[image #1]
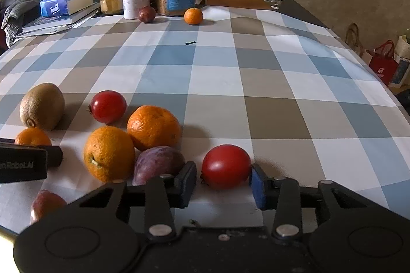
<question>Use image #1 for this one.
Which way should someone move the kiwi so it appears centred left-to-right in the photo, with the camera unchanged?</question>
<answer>right</answer>
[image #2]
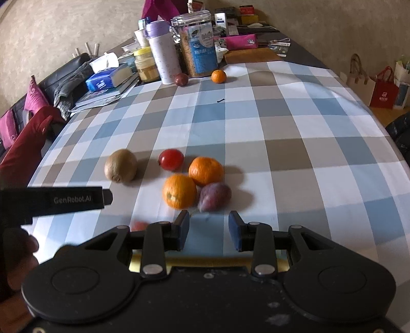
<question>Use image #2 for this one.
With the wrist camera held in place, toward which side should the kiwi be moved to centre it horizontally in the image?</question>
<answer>right</answer>
